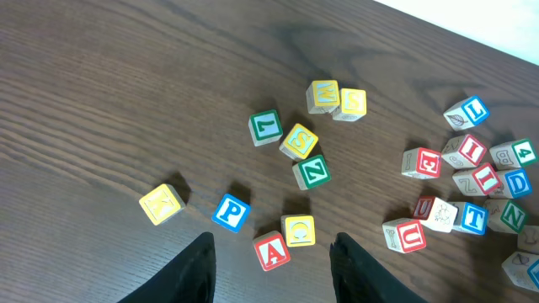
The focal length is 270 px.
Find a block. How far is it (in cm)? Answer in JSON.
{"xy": [468, 113], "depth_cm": 33.3}
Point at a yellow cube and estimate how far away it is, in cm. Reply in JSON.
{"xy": [300, 141], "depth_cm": 29.8}
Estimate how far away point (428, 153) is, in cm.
31.6
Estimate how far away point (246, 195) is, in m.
0.310
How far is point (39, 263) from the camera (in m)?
0.271
